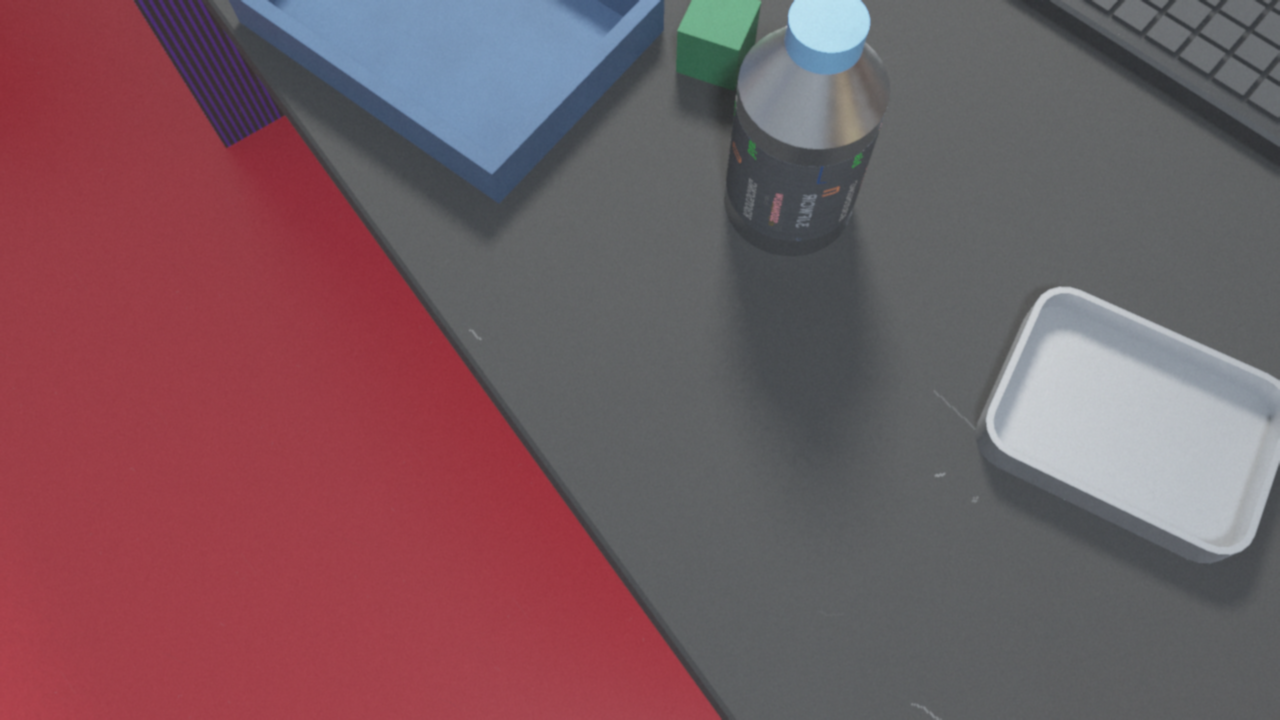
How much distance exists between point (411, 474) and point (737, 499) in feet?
3.27

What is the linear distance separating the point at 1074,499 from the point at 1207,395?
0.08m

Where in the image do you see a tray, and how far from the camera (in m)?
(1135, 425), 0.479 m

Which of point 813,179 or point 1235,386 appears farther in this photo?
point 1235,386

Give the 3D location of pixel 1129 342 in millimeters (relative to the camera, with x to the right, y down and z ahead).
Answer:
(220, -8, 494)

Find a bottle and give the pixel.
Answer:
(804, 128)

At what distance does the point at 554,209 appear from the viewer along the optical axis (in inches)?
20.71

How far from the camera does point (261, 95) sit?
1.56 meters

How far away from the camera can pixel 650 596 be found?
455 mm

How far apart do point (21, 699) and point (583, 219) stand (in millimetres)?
1147

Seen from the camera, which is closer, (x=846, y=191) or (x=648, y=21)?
(x=846, y=191)

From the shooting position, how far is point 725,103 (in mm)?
549

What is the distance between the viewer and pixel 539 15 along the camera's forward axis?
1.860ft

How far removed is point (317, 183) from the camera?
1572 millimetres

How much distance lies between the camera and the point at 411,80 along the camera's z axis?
21.72 inches

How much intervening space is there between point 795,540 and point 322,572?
3.346 feet

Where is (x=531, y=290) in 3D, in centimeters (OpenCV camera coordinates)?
(-5.0, -3.2, 50.9)

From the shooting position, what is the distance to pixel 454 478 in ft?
4.60

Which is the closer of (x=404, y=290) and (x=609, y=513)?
(x=609, y=513)
